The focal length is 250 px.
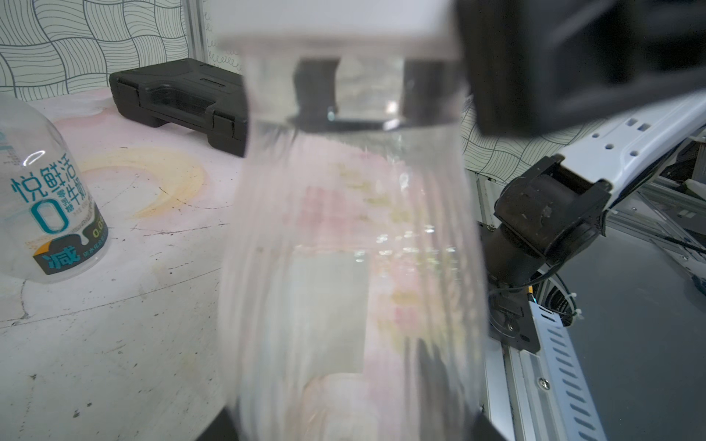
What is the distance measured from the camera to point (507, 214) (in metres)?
0.27

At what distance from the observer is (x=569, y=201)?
23.3 centimetres

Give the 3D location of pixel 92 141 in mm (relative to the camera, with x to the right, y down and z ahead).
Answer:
(-374, -99, 361)

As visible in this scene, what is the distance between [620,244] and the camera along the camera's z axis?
0.49 m

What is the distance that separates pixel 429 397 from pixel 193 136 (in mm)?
494

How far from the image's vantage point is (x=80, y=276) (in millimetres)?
226

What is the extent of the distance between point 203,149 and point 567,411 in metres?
0.56

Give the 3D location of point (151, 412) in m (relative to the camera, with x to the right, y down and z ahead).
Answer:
(-0.138, 0.130, 0.173)

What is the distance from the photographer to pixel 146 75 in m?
0.41

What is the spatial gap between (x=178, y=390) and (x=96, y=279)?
0.432 feet

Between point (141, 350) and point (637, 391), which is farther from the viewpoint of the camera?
point (637, 391)

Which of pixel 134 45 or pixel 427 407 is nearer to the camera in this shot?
pixel 427 407

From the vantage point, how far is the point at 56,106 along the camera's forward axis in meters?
0.40

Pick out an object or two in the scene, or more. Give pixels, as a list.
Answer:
- taller bottle (352,267)

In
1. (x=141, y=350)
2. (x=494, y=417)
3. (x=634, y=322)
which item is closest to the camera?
(x=141, y=350)

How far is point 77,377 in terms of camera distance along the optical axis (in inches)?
6.96

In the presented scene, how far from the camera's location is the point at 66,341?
190 millimetres

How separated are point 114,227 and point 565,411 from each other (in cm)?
49.6
